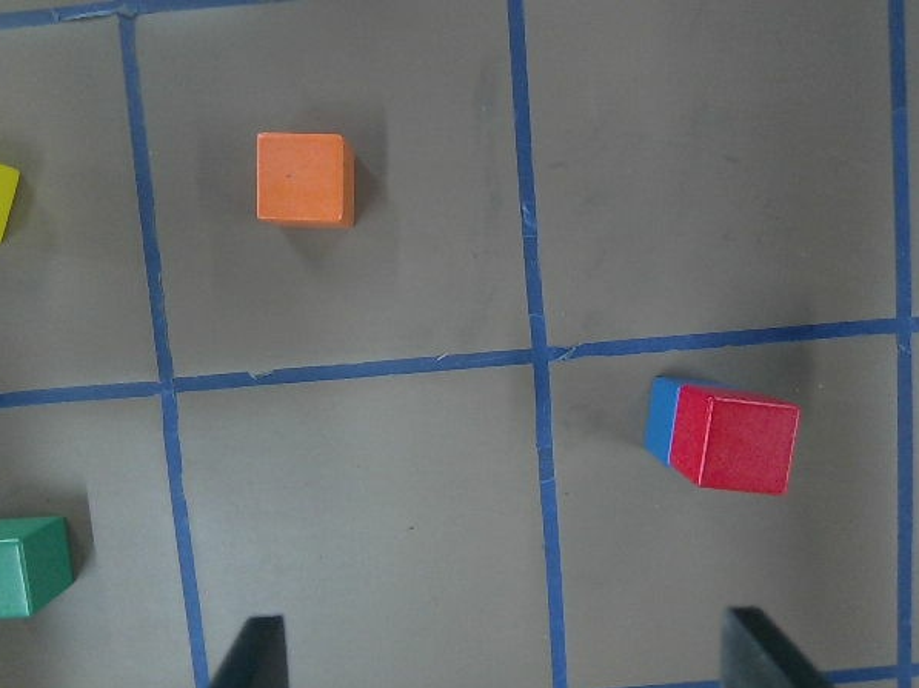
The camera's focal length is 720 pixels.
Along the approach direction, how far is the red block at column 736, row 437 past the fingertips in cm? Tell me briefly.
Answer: 21 centimeters or so.
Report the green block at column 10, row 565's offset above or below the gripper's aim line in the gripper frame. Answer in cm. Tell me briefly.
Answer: Move 9 centimeters down.
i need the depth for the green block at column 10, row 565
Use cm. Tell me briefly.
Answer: That's 43 centimeters.
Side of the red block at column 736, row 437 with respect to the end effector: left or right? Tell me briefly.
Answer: Right, as far as I can tell.
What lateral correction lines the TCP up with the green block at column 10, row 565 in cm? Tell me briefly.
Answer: Best guess: 28 centimeters left.
